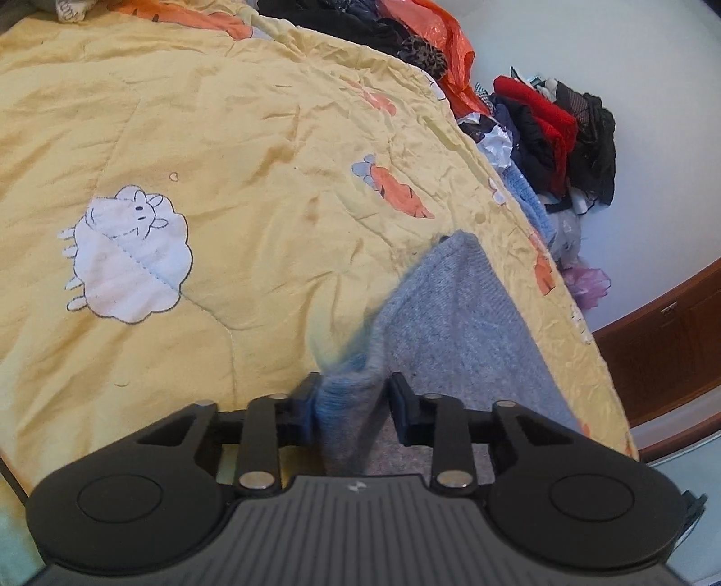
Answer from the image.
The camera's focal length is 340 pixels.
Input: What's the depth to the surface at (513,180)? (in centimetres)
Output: The camera is 82.8 centimetres from the surface at (513,180).
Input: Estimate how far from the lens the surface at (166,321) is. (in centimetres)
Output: I'd say 12.2 centimetres.
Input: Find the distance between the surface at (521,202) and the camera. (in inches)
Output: Depth: 29.5 inches.
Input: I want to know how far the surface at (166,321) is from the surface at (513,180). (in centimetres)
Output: That's roughly 93.9 centimetres.
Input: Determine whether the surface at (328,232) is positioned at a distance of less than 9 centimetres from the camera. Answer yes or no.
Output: no
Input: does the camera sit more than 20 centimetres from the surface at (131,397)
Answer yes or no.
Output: no
